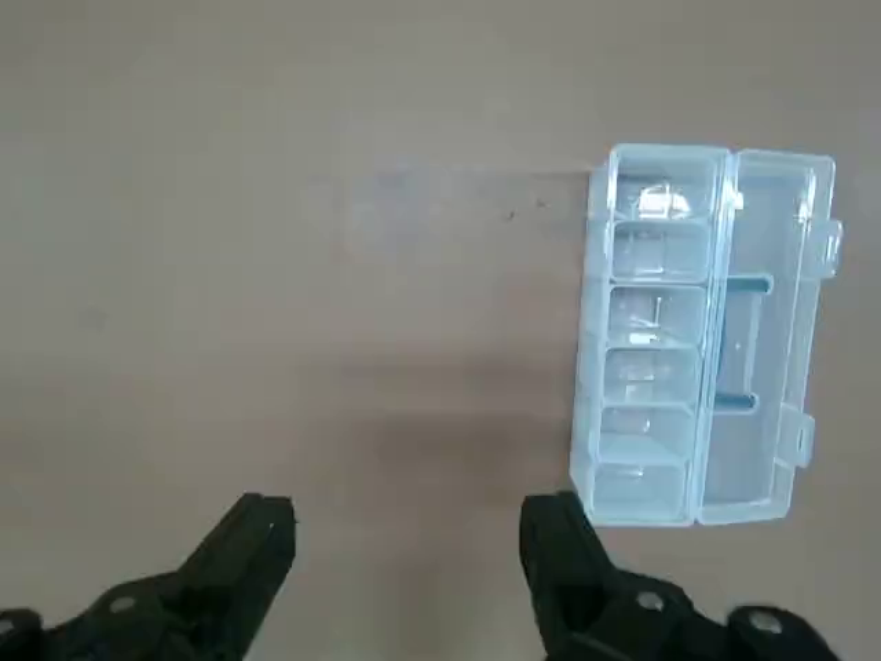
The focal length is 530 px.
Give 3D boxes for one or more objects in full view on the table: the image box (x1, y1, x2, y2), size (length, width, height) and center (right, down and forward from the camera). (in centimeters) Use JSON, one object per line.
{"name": "clear plastic compartment box", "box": [570, 145, 841, 526], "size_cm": [36.7, 23.1, 9.5], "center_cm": [25.7, 1.4, 53.8]}

